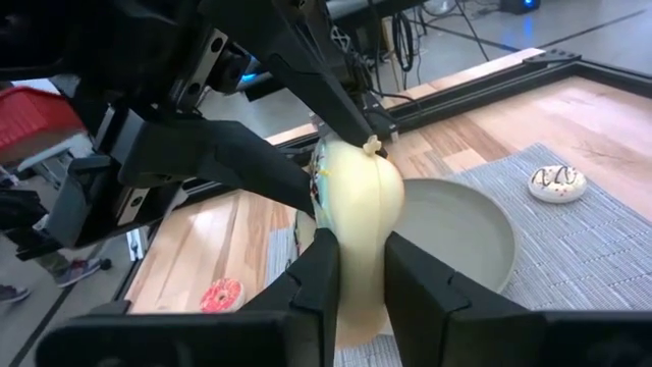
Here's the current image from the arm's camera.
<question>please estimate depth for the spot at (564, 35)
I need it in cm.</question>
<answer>289.9 centimeters</answer>
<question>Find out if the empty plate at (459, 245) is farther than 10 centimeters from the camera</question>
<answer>yes</answer>
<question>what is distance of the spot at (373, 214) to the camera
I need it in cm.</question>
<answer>9.4 centimeters</answer>
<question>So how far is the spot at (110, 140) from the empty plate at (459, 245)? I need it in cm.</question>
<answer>29.4 centimeters</answer>
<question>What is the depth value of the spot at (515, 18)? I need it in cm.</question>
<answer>364.8 centimeters</answer>
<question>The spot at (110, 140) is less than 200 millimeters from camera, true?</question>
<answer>yes</answer>
